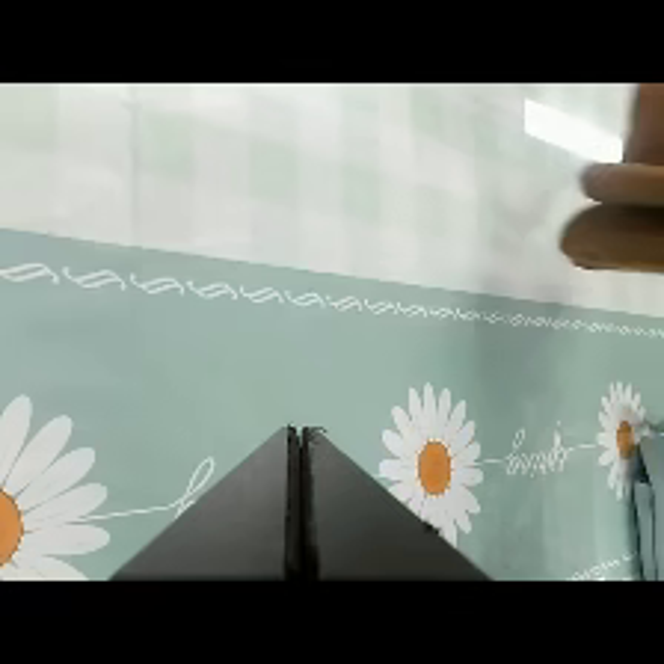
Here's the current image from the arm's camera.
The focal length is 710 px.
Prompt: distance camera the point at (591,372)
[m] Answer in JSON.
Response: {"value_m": 0.677}

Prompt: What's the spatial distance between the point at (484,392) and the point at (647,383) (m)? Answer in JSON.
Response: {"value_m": 0.303}

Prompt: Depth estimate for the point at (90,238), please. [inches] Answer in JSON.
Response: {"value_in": 13.6}

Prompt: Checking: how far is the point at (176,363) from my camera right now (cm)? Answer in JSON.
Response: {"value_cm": 37.2}

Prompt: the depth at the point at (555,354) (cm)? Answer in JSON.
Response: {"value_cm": 63.6}

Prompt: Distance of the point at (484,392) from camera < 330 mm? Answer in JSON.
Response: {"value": false}

